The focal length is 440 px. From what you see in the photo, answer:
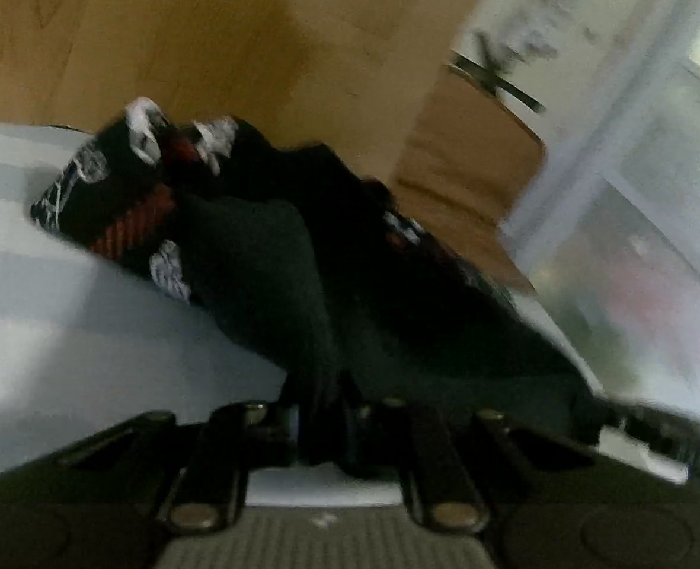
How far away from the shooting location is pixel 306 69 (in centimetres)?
47.3

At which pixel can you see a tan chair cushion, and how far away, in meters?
[462, 169], 0.686 meters

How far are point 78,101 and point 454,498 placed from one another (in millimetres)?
488

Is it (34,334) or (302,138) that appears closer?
(34,334)

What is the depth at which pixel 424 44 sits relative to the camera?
0.503m

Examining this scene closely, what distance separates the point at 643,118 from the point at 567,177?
20.7 cm

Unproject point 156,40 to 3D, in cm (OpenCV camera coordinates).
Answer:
(-19.5, -25.0, 37.3)

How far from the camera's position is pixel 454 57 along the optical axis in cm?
54.6

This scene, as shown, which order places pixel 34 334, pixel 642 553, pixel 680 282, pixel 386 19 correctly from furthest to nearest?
pixel 680 282 > pixel 386 19 > pixel 34 334 > pixel 642 553

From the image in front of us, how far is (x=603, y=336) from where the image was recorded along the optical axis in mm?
765

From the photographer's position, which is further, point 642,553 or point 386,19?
point 386,19

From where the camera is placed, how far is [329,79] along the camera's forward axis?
0.492 metres

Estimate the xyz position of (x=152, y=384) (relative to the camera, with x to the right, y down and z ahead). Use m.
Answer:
(-0.132, 0.067, 0.272)

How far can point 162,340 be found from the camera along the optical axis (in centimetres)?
30.2

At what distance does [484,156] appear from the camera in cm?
68.3

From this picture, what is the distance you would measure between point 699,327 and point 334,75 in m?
0.728

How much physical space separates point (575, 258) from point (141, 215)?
0.797m

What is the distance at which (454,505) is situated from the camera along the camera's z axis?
6.3 centimetres
